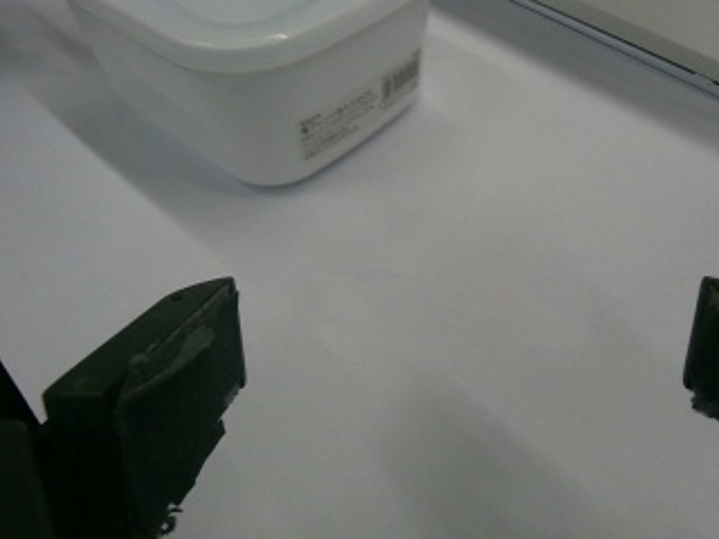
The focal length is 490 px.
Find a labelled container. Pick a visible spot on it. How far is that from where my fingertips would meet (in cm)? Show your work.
Where the fingertips would meet: pixel (460, 297), depth ≈ 11.2 cm
Labelled container: pixel (268, 79), depth ≈ 14.9 cm
Forward = object depth - fingertip depth = 14.9 - 11.2 = 3.7 cm
Right of the fingertips ≈ -5.6 cm
Down from the fingertips ≈ -6.5 cm
Straight-line distance = √(forward² + right² + down²) = √(3.7² + (-5.6)² + (-6.5)²) = 9.3 cm
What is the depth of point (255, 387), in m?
0.147
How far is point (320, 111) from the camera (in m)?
0.174
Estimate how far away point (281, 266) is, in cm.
17.4
